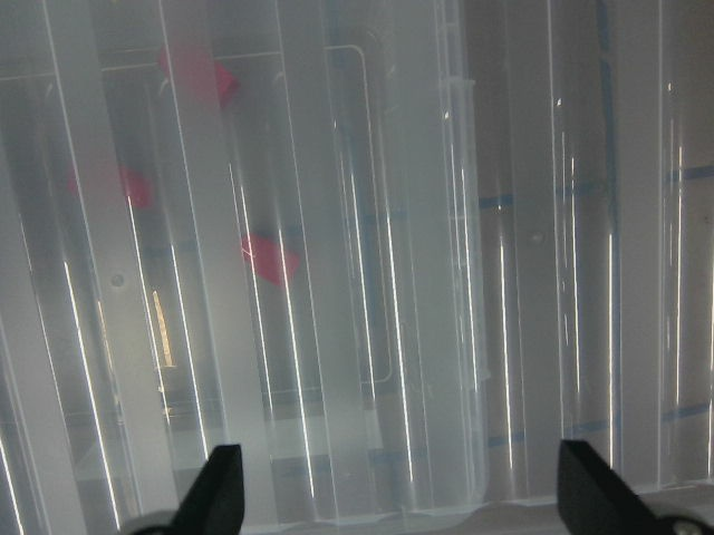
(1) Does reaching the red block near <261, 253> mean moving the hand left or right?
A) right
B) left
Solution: B)
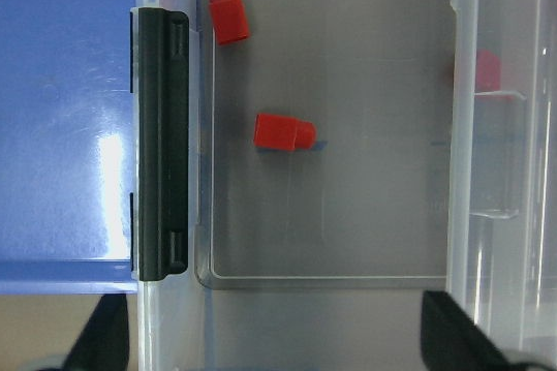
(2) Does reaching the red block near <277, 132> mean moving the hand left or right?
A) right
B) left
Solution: A)
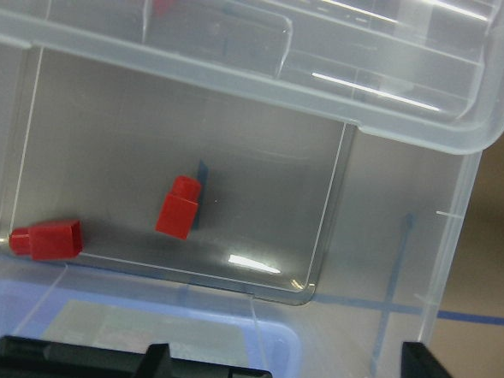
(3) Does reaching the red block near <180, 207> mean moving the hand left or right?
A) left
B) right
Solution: A)
